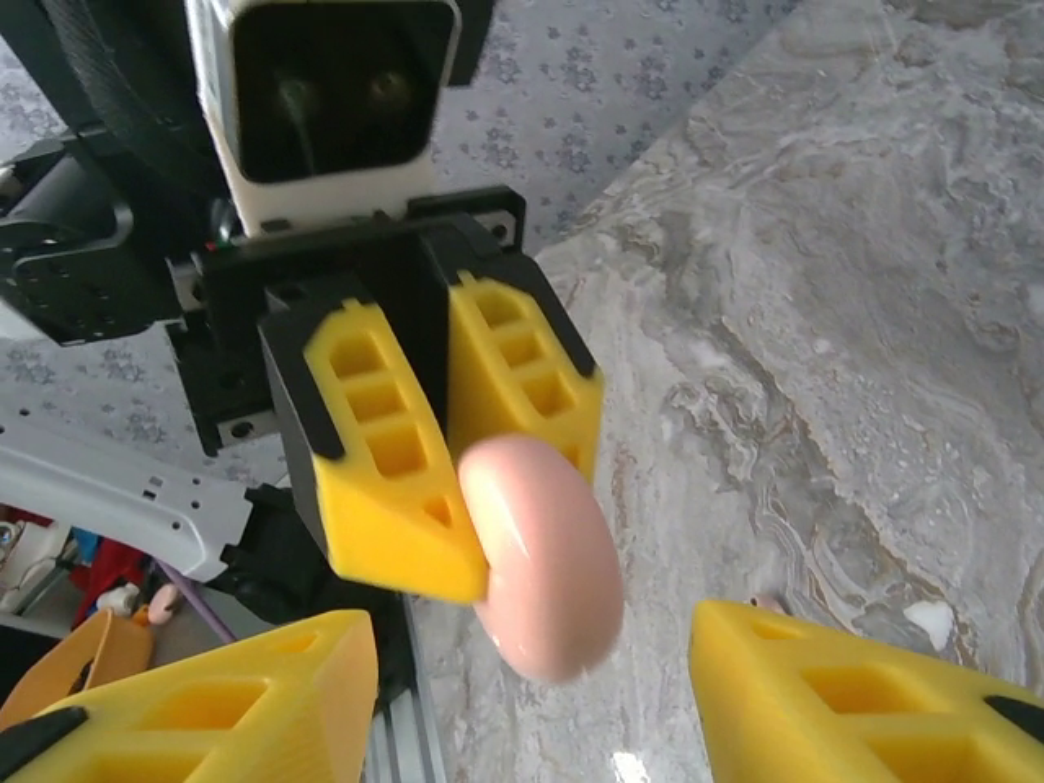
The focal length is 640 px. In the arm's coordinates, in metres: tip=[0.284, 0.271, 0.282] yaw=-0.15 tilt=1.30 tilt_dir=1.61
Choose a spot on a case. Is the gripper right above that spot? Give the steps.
Case: pixel (547, 555)
Going straight down, the gripper lands: below the image
Error right in the image ≈ 0.001 m
Error up in the image ≈ 0.013 m
Image right, in the arm's axes = (cos(yaw), sin(yaw)) = (cos(-0.15), sin(-0.15)) = (0.989, -0.149)
Image up, in the arm's axes = (-sin(yaw), cos(yaw)) = (0.149, 0.989)
Move = error right × image right + error up × image up = 0.001 × (0.989, -0.149) + 0.013 × (0.149, 0.989) = (0.003, 0.013) m
Target = tip + move = (0.284, 0.271) + (0.003, 0.013) = (0.287, 0.284) m
Length of the move = √(0.003² + 0.013²) = 0.013 m
Lined up (within 0.02 m)? 0.013 < 0.02, so yes
